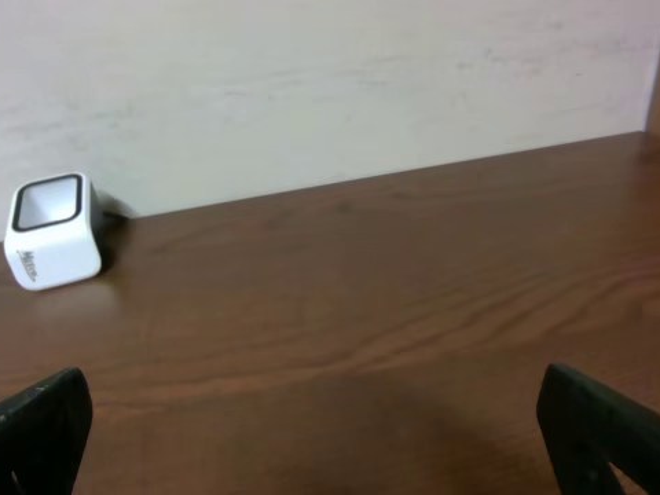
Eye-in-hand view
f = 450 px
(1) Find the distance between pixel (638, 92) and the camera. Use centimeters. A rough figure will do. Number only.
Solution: 62
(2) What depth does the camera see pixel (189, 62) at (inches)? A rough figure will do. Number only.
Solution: 20
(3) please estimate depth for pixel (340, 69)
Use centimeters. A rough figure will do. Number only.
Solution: 54
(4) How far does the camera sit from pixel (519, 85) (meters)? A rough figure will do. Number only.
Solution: 0.59
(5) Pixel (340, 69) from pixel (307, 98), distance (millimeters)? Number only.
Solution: 52
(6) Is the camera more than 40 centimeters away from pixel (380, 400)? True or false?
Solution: false
